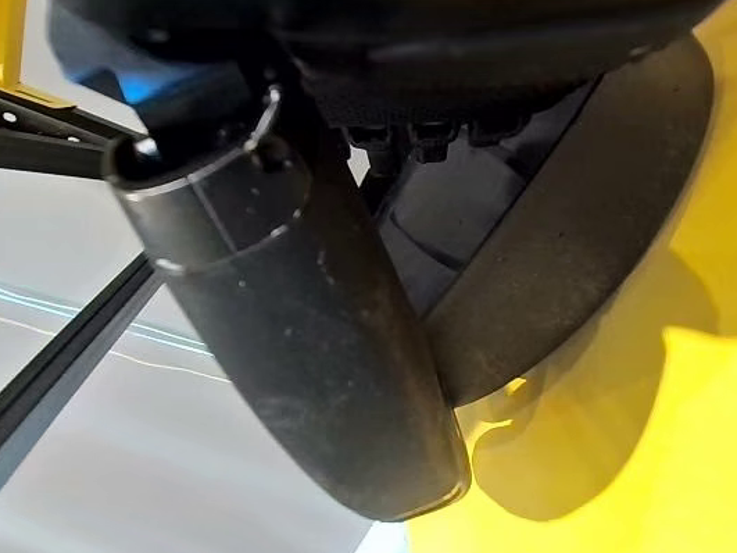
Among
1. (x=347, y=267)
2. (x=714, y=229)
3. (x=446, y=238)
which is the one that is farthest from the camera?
(x=446, y=238)

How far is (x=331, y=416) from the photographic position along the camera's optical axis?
0.242 feet

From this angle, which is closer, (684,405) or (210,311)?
(210,311)

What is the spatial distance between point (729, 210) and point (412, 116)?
0.080 meters

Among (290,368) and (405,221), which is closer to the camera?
(290,368)

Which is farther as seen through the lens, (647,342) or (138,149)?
(647,342)

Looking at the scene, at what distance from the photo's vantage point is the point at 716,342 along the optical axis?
0.084 metres

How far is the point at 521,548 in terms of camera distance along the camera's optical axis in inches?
4.66

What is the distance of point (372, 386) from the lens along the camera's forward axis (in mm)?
73

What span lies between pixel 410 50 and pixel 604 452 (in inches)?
4.06

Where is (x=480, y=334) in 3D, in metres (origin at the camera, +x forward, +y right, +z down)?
(0.101, 0.028, 0.014)

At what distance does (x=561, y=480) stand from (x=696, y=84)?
10.4cm

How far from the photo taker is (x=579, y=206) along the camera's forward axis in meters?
0.099

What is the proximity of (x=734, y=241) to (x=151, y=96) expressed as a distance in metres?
0.113

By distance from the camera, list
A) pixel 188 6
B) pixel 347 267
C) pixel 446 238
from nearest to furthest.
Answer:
pixel 188 6 → pixel 347 267 → pixel 446 238

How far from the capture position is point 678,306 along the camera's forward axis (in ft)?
0.312

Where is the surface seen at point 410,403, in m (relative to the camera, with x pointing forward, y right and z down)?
(0.077, 0.008, 0.023)

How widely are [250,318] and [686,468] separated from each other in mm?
91

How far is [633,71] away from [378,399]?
89mm

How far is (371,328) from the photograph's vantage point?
6.9cm

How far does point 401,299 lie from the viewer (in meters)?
0.075

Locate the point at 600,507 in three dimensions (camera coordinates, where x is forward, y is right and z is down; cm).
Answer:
(9.8, 5.6, 5.6)

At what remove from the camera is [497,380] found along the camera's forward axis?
0.337 ft
